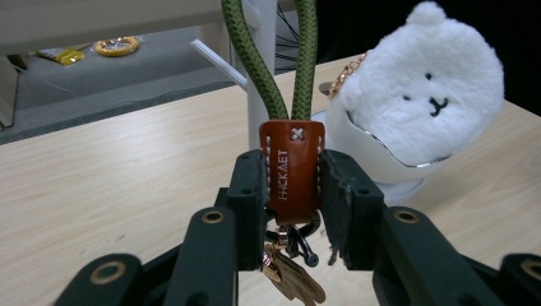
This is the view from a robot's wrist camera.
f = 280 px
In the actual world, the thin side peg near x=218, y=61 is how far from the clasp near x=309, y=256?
Measured in 3D, the distance from the thin side peg near x=218, y=61 to the clasp near x=309, y=256 is 15.5 cm.
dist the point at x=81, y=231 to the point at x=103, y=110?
The distance from the point at x=81, y=231 to the point at x=103, y=110 is 118.0 cm.
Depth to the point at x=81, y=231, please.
The distance from the camera to the point at x=81, y=231 comes out to 26.1 cm.
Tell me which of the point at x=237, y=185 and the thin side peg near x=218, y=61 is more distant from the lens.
From the camera's viewpoint, the farther of the point at x=237, y=185 and the thin side peg near x=218, y=61 is the thin side peg near x=218, y=61.
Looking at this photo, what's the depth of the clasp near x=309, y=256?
Measured from the camera, the clasp near x=309, y=256 is 10.6 cm away.
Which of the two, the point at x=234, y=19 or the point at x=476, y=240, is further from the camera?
From the camera's viewpoint, the farther of the point at x=234, y=19 and the point at x=476, y=240 is the point at x=476, y=240.
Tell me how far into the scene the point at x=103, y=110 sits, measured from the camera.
The picture puts the point at x=103, y=110 at a depth of 125.4 cm.
